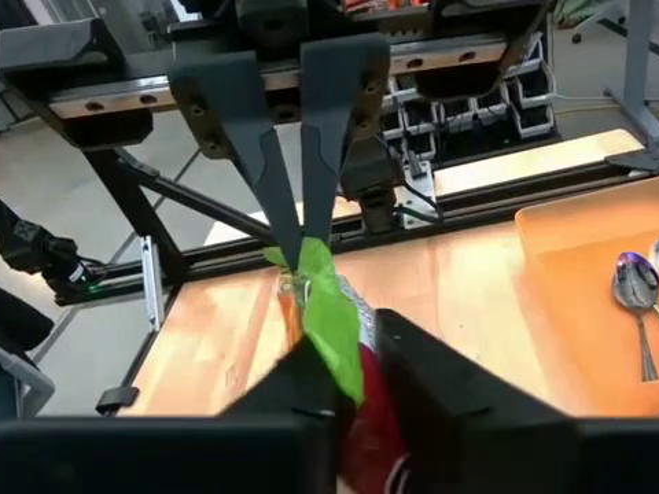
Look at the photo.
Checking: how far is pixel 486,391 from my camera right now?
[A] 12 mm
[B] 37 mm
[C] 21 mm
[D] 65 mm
D
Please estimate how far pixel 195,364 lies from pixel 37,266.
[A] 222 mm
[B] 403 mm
B
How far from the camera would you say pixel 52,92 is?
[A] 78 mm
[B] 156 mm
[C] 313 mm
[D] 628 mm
B
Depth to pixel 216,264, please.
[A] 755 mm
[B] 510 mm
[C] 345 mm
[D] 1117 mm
A
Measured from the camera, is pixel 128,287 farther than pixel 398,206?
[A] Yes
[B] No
A
